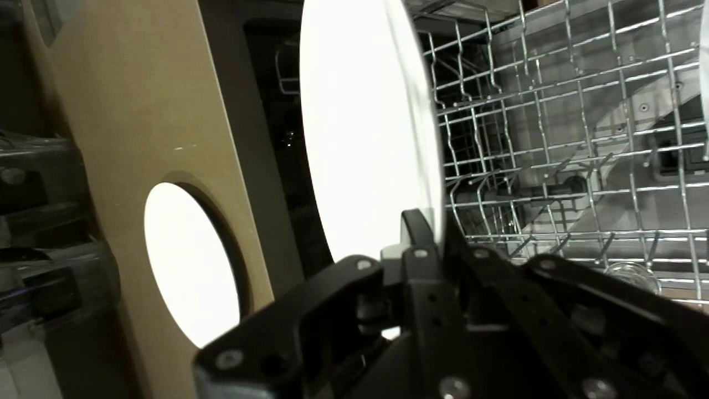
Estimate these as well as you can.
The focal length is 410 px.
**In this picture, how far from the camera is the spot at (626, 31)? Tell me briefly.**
About 43.5 cm from the camera.

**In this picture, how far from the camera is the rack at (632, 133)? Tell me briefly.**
About 45.7 cm from the camera.

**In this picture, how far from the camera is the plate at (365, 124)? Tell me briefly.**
About 23.4 cm from the camera.

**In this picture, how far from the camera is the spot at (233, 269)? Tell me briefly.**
About 38.2 cm from the camera.

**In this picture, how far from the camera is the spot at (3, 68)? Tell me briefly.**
About 72.8 cm from the camera.

